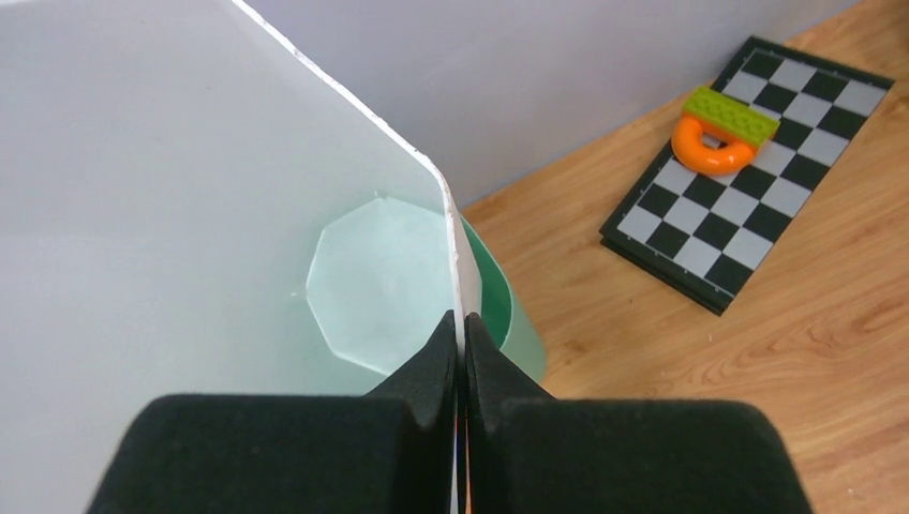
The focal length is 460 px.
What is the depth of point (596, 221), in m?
0.588
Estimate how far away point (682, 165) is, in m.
0.538
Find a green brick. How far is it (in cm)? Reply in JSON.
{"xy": [711, 106], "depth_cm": 51.8}
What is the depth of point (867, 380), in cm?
44.5
